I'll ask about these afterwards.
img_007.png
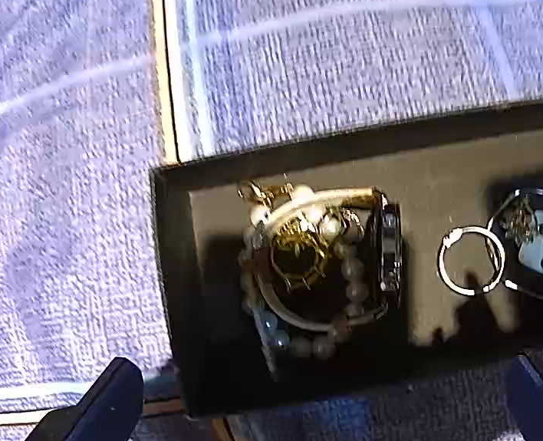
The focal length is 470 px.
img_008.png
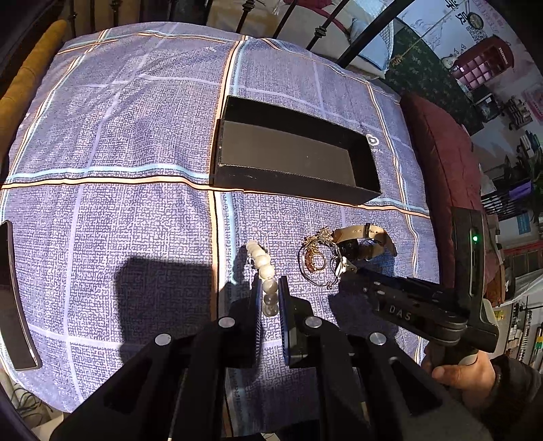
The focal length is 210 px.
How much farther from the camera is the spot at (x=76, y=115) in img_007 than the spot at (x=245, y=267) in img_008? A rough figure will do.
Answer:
3 centimeters
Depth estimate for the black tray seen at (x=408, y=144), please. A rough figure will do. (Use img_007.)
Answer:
19 centimeters
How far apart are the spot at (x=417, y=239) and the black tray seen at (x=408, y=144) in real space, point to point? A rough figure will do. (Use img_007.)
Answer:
4 centimeters
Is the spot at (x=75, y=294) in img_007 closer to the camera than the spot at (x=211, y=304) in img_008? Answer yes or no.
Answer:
no
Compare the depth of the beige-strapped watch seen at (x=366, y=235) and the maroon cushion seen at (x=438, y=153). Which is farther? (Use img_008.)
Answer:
the maroon cushion
